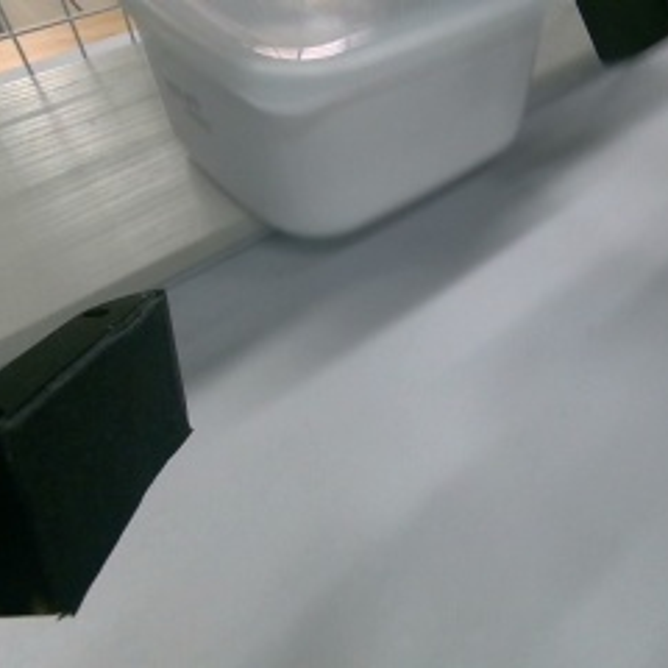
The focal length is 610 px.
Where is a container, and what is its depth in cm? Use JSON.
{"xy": [349, 112], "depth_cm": 17.6}
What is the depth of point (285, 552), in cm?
15.5
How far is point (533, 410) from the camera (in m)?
0.18
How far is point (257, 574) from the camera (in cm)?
15.1
